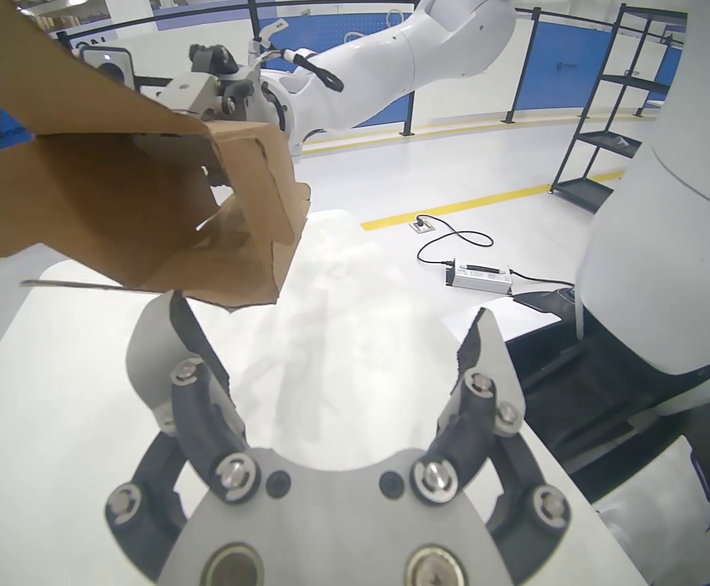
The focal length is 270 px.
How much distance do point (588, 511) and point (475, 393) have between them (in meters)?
0.254

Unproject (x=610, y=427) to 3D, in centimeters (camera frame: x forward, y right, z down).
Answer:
(50.1, 55.8, 26.5)

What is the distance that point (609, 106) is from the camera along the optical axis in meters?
3.263

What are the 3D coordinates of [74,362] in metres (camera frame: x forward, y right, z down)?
(0.313, -0.333, 0.080)

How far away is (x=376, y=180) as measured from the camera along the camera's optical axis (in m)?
2.191

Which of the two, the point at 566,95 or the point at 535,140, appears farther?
the point at 566,95

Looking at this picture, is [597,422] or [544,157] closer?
[597,422]

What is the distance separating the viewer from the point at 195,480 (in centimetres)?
22.3

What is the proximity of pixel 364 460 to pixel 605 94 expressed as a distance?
5465 millimetres

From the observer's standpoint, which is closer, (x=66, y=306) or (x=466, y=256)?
(x=66, y=306)

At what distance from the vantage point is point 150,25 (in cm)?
181.2

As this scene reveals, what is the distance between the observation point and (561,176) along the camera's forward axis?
2004 millimetres

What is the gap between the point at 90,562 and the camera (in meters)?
0.175

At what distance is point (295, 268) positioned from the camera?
0.439 meters

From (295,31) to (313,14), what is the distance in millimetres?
205

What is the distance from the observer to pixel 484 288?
1221 mm

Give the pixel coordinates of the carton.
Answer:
[166, 183]

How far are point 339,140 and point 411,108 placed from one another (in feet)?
2.834
